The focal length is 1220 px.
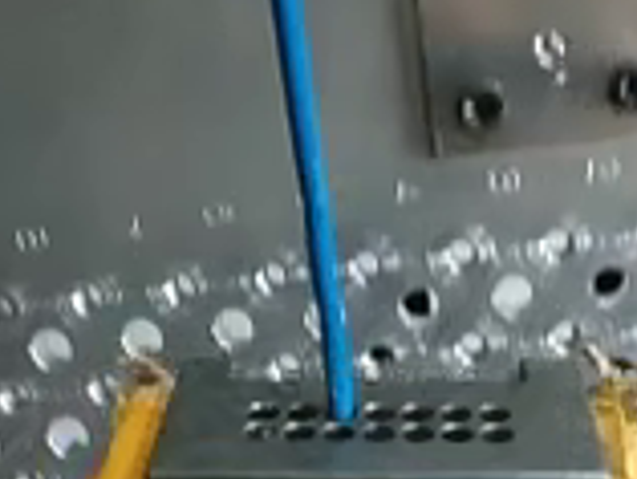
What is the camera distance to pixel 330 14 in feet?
0.834

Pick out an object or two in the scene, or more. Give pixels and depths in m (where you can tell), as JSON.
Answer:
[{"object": "grey connector", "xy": [371, 440], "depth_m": 0.115}, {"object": "blue cable", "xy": [298, 115]}]

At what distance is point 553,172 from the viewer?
0.253 metres

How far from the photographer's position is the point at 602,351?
0.843 feet

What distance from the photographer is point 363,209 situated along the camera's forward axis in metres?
0.258

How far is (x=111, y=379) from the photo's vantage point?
0.267 meters

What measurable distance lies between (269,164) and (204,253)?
0.077 ft

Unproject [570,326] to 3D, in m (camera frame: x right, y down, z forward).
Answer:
(0.054, 0.018, 0.258)

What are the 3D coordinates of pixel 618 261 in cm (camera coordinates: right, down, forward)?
(6.3, 0.5, 25.5)

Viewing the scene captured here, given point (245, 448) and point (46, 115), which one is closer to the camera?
point (245, 448)

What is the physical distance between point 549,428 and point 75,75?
0.557ft

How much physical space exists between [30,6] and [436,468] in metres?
0.178

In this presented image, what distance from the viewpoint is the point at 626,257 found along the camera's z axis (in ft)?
0.836

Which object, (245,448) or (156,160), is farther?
(156,160)

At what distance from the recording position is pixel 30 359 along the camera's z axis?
0.880ft

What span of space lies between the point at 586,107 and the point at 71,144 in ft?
0.350

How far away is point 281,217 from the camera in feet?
0.851
